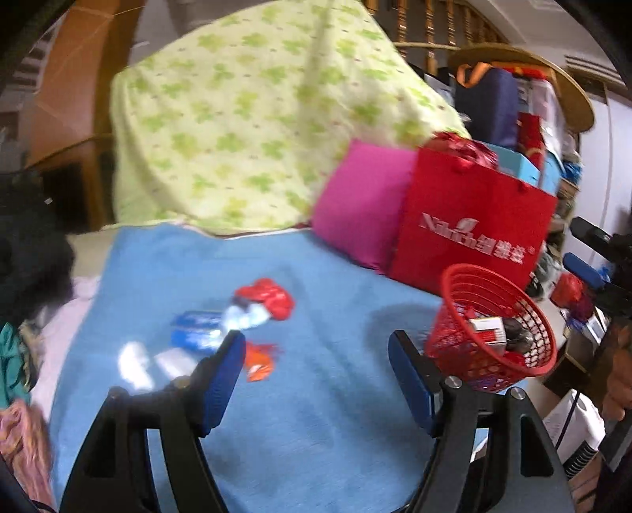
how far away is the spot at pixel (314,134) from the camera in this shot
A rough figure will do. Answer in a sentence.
Looking through the camera, the spot at pixel (314,134) is about 0.89 m away.

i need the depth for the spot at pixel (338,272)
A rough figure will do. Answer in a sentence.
The spot at pixel (338,272) sits 0.61 m from the camera.

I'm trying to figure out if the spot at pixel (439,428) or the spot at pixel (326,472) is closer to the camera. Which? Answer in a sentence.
The nearer to the camera, of the spot at pixel (439,428) and the spot at pixel (326,472), is the spot at pixel (439,428).

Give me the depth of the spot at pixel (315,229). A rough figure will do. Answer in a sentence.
Judging by eye, the spot at pixel (315,229) is 0.82 m from the camera.

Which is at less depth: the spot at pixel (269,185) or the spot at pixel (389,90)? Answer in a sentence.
Between the spot at pixel (389,90) and the spot at pixel (269,185), the nearer to the camera turns out to be the spot at pixel (389,90).

